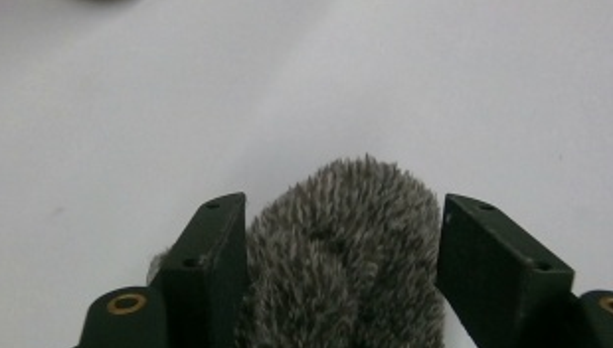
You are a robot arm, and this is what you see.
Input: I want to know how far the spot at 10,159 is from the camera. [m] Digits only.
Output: 0.198
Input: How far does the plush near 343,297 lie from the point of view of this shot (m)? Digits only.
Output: 0.113
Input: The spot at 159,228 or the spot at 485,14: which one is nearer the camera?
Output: spot at 159,228
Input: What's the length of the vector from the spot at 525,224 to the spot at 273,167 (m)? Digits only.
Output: 0.109
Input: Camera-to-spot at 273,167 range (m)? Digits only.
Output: 0.193
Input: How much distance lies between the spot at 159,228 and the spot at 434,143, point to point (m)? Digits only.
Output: 0.127
